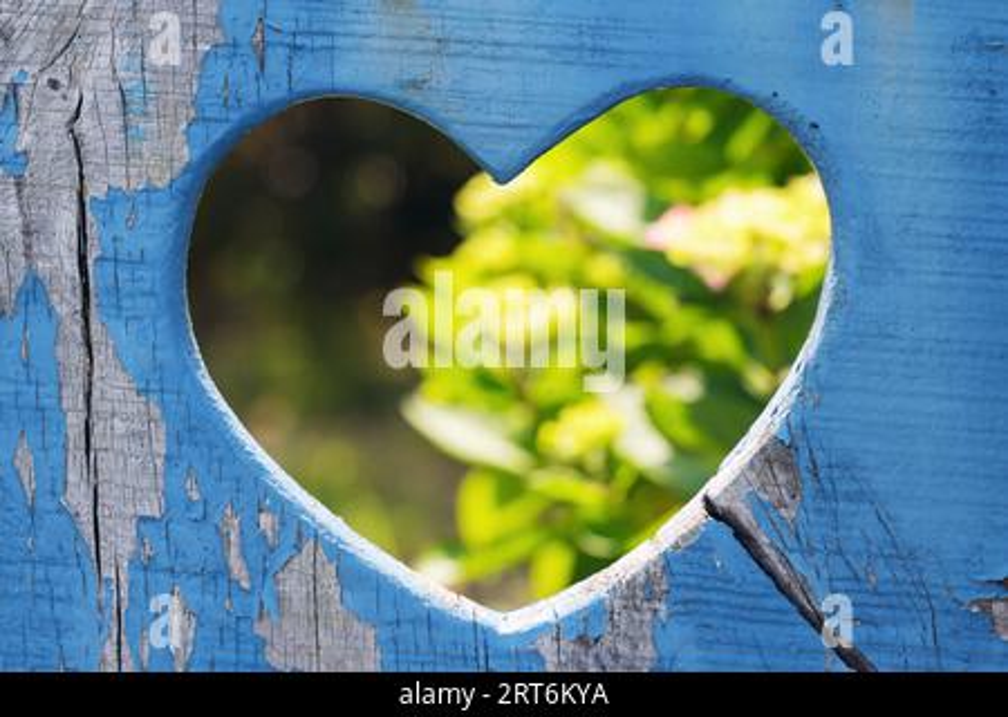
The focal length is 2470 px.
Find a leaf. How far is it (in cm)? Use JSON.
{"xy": [467, 435], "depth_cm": 140.6}
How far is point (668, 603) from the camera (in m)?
0.981
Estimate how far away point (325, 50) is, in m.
0.954
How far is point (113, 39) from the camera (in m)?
0.961
